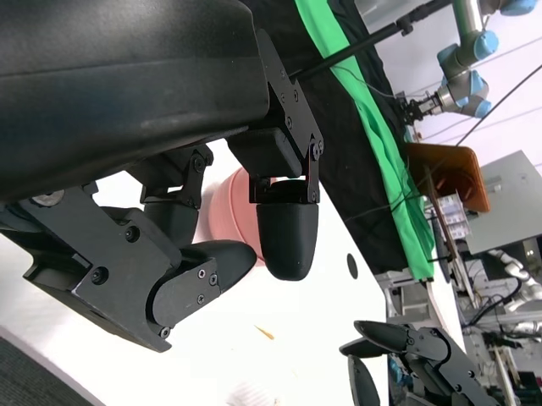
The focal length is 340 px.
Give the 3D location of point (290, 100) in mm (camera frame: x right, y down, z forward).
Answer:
(5, -37, 122)

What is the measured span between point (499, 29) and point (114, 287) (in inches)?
87.59

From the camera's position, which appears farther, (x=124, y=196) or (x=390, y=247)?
(x=390, y=247)

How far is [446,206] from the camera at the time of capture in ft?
3.362

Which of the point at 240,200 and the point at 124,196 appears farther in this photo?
the point at 240,200

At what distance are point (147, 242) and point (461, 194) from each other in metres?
1.231

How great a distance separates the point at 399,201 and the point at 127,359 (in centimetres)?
90.3

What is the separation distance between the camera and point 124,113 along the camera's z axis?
6.1 centimetres

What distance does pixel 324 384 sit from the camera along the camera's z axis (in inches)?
18.73

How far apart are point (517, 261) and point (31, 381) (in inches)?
111.26

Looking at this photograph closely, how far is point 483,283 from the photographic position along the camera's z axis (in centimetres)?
273.7

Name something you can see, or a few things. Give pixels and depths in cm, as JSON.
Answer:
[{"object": "pink bowl", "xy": [229, 216], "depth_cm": 32.0}]

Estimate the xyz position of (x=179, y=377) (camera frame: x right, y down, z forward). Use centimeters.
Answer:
(-8.1, 14.8, 28.1)

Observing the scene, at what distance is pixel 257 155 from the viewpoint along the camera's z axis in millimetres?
128

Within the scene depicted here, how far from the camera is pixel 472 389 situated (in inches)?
8.03

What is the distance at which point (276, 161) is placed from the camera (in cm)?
12.8

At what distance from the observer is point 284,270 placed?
13.8 centimetres

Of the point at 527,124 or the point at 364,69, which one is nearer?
the point at 364,69
